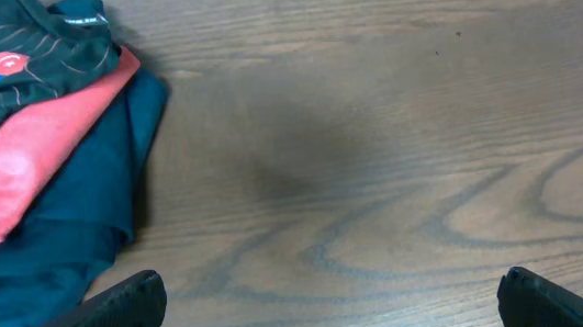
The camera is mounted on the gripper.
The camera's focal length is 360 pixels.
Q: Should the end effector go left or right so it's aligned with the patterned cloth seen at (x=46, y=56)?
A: left
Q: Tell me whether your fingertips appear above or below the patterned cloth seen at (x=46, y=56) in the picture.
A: below
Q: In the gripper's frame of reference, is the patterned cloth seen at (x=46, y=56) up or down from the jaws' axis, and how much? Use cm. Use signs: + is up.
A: 2.7
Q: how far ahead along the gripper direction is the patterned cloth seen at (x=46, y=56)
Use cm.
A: 19.7
